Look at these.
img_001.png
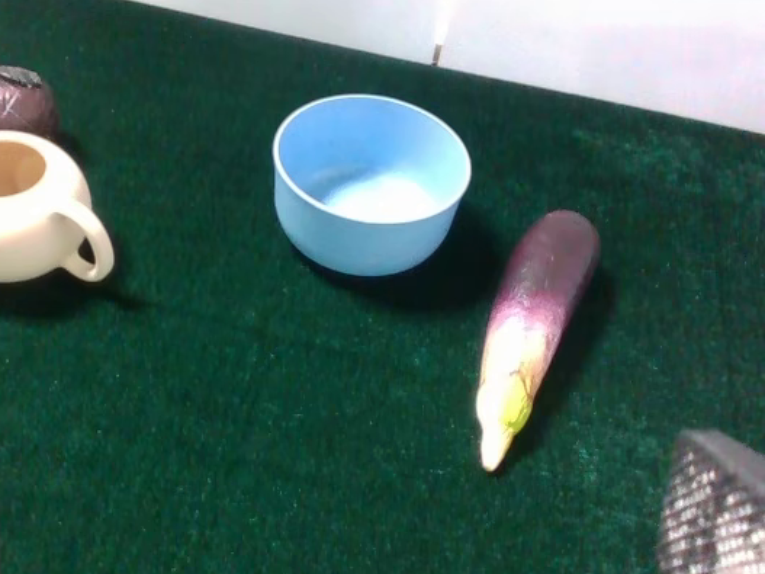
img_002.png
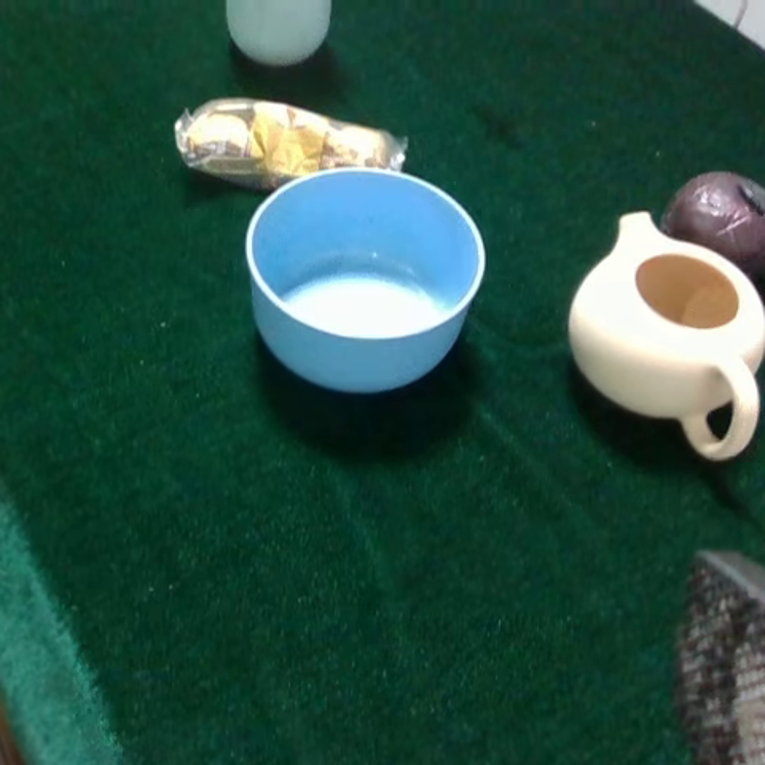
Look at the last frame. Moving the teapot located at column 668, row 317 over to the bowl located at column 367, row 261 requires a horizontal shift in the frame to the left.
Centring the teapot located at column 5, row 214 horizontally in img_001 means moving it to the right.
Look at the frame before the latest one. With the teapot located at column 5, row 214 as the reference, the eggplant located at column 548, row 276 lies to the right in the picture.
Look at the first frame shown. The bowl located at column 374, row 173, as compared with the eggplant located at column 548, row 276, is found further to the left in the image.
